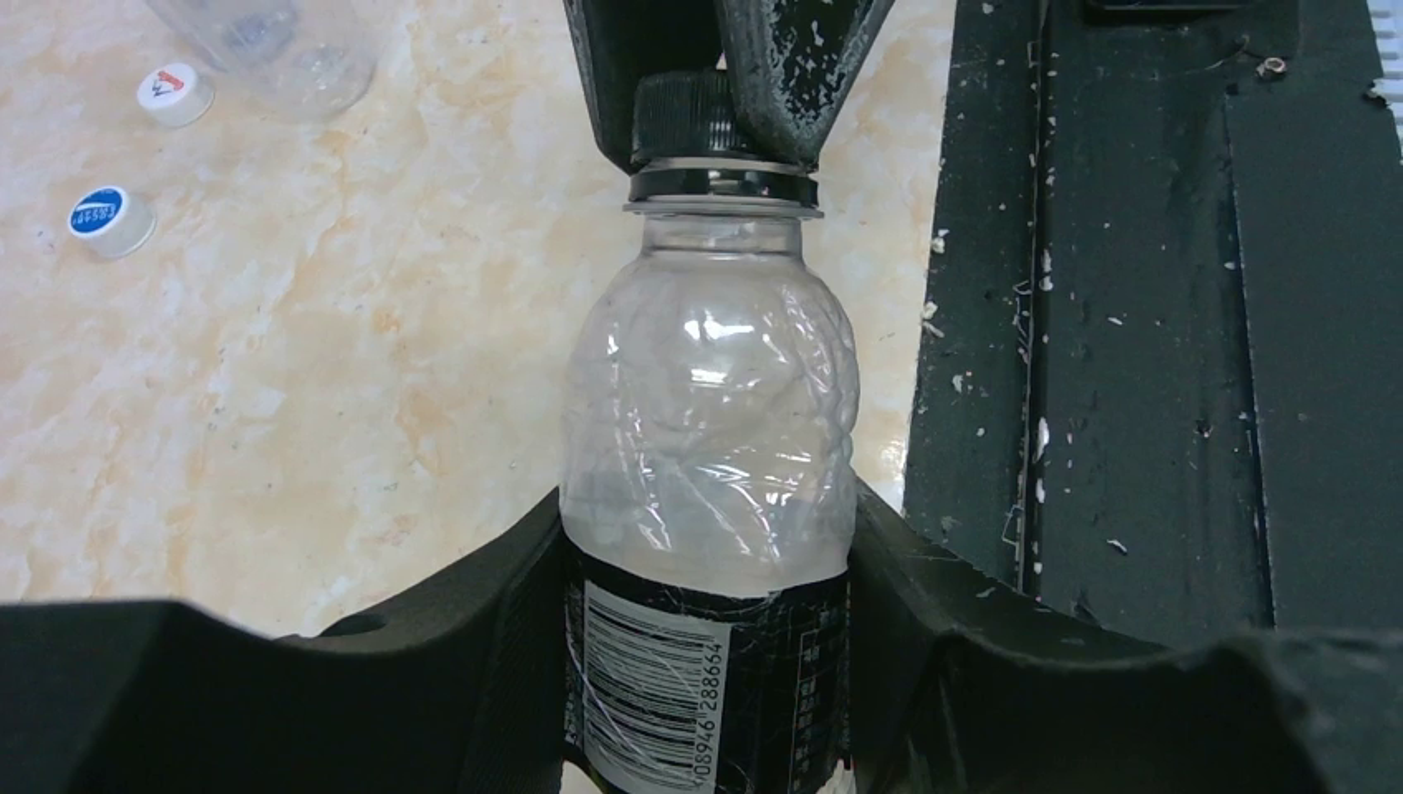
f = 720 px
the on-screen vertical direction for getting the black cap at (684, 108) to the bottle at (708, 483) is down
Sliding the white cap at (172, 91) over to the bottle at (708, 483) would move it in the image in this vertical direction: down.
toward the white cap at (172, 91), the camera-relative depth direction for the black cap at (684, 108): farther
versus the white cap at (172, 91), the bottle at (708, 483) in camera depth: closer
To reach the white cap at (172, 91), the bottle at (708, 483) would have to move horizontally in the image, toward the left.
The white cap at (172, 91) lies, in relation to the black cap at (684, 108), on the left side of it in the image.
